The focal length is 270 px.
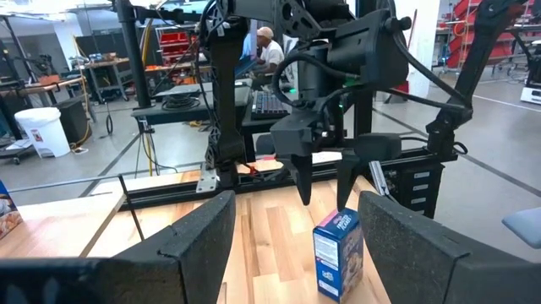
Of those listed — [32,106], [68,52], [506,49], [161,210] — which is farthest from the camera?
[506,49]

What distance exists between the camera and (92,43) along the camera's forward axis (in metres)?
4.782

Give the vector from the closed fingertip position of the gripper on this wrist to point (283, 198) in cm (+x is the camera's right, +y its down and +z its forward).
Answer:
(1.6, 8.8, 56.5)

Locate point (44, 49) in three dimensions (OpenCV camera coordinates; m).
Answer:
(-3.690, -1.701, 4.373)

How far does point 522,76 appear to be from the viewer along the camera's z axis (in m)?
4.692

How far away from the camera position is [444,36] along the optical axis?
5.546m

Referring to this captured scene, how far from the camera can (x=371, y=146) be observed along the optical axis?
30.3 centimetres

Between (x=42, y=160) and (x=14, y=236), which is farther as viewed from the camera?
(x=42, y=160)

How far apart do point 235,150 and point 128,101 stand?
6058 mm

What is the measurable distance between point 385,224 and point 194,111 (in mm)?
1033

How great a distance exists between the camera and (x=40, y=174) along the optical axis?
3.079 m

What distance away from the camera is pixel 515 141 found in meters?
2.786

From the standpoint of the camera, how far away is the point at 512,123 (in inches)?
126.29

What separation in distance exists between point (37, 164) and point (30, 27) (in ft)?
7.883

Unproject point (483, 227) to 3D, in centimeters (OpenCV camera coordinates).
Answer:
(134.4, 46.5, 172.4)

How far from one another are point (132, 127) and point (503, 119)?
523.7 cm

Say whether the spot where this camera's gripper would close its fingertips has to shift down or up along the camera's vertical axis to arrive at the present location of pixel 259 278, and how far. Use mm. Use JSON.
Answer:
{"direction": "down", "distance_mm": 189}

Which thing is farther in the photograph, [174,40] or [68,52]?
[68,52]

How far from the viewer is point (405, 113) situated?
393.8 centimetres

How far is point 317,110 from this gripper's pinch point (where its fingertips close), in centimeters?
22.7

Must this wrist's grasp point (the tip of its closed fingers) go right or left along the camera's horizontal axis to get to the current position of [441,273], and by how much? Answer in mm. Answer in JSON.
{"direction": "right", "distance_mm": 28}

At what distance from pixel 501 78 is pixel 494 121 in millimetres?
2479

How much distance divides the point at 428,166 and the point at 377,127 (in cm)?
297.0

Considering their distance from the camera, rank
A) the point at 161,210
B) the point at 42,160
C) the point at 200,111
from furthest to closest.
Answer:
the point at 42,160, the point at 200,111, the point at 161,210

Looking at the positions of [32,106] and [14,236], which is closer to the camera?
[14,236]

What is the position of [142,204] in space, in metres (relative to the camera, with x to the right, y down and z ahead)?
(-0.331, 0.128, 0.692)

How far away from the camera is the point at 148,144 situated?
4.159 feet
